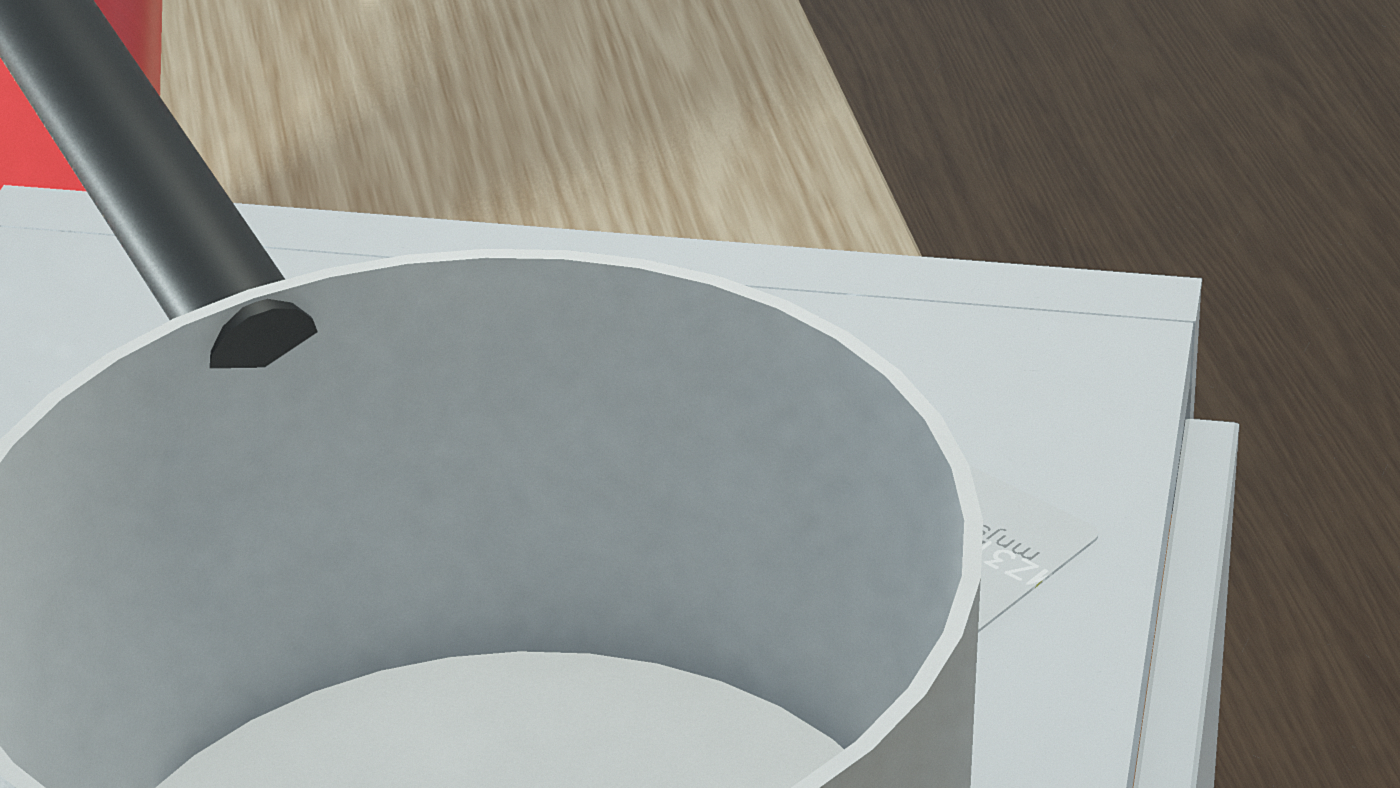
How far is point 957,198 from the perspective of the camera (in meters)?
2.632

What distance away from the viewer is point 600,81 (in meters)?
1.521

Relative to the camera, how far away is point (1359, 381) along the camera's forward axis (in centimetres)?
240.7

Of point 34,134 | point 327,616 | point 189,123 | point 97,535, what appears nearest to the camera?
point 97,535

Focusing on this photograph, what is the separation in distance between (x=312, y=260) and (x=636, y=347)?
0.626ft

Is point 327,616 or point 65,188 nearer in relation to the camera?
point 327,616

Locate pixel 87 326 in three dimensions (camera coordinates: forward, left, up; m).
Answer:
(0.758, 0.141, 0.016)

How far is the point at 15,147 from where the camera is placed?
121.7 centimetres

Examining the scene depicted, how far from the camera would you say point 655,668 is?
2.114ft

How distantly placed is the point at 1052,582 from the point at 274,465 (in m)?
0.163

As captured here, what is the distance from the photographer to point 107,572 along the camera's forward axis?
0.592 m

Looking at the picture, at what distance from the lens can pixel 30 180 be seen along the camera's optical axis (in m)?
1.226

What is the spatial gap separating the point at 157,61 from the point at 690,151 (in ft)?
0.974

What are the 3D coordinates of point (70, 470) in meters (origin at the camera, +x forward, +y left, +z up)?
(0.575, 0.110, -0.013)

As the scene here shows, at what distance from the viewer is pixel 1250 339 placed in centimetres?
245.6

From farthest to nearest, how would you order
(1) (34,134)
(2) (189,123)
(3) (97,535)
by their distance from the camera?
(2) (189,123) → (1) (34,134) → (3) (97,535)

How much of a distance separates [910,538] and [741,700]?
77mm

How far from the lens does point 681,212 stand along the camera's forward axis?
1.426 m

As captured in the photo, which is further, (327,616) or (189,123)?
(189,123)

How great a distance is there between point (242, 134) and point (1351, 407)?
1.123 metres

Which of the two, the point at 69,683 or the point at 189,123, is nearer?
the point at 69,683

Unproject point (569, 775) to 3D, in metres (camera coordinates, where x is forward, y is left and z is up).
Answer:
(0.620, 0.025, -0.072)

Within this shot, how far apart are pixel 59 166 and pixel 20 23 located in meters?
0.585
